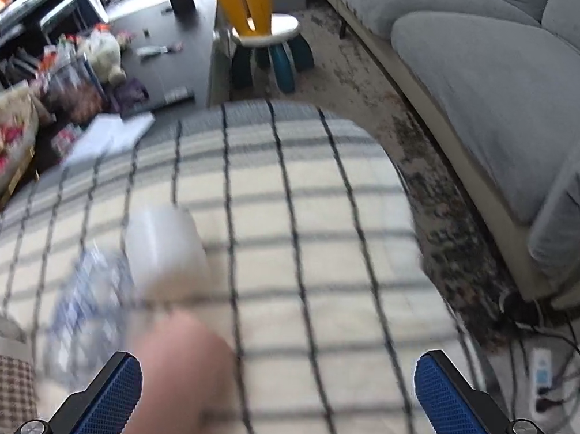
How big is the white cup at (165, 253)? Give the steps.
Physical size ≈ 8.4 cm
Opposite edges: (153, 207), (178, 300)
Apparent size = √((178 - 153)² + (300 - 207)²) = 96 px
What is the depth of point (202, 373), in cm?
23.6
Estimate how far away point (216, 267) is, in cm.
33.2
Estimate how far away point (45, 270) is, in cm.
36.6
